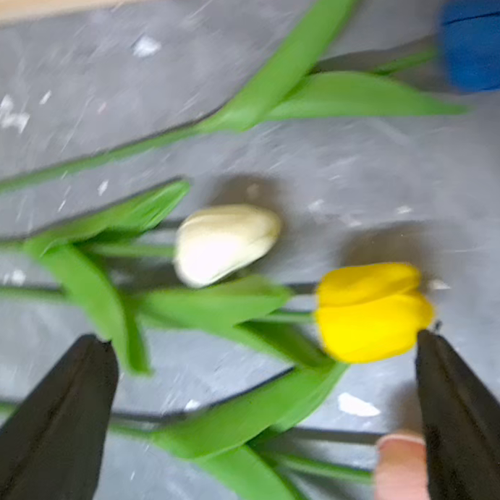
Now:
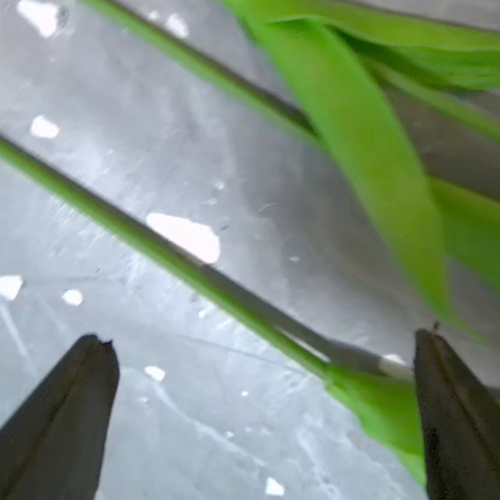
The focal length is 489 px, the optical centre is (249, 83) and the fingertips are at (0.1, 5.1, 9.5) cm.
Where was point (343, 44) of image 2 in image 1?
[76, 246]
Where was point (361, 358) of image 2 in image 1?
[177, 414]
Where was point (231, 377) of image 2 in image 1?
[123, 469]
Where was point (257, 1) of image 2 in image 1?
[36, 244]
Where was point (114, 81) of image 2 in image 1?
[1, 328]
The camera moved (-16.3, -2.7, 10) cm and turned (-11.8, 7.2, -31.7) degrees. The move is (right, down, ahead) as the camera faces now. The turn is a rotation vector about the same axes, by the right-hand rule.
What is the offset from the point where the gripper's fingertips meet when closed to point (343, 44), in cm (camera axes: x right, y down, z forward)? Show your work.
Match in image 1: (76, 246)
Lens distortion: small
With the camera's turn undone = (76, 246) rotated by (11.8, -7.2, 31.7) degrees = (-25, 17)
Parallax in x = -25 - 343 = -368 px
Pixels from centre = -25 - 249 = -274 px
Depth = (focal length * move right - pixels from centre * move ahead) / parallax = (489 * (-16.3) - (-274) * 10) / (-368) = (-7970.7 - (-2740)) / (-368) = -5230.7 / (-368) = 14.2 cm
Right of the camera = (x - centre x) * depth / focal length = (343 - 249) * 14.2 / 489 = 2.7 cm
Down from the camera = (y - centre y) * depth / focal length = (44 - 83) * 14.2 / 489 = -1.1 cm
Offset = (right, down, depth) - fingertips = (2.7, -1.1, 14.2) - (0.1, 5.1, 9.5) = (2.6, -6.2, 4.7) cm
Between the fingers? no
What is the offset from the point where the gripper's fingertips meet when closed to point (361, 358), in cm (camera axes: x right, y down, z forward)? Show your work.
Match in image 1: (177, 414)
Lens distortion: small
With the camera's turn undone = (177, 414) rotated by (11.8, -7.2, 31.7) degrees = (-5, 204)
Parallax in x = -5 - 361 = -366 px
Pixels from centre = -5 - 249 = -254 px
Depth = (focal length * move right - pixels from centre * move ahead) / parallax = (489 * (-16.3) - (-254) * 10) / (-366) = (-7970.7 - (-2540)) / (-366) = -5430.7 / (-366) = 14.8 cm
Right of the camera: about 3.4 cm
Down from the camera: about 7.8 cm
Offset = (right, down, depth) - fingertips = (3.4, 7.8, 14.8) - (0.1, 5.1, 9.5) = (3.3, 2.7, 5.3) cm
Between the fingers? no
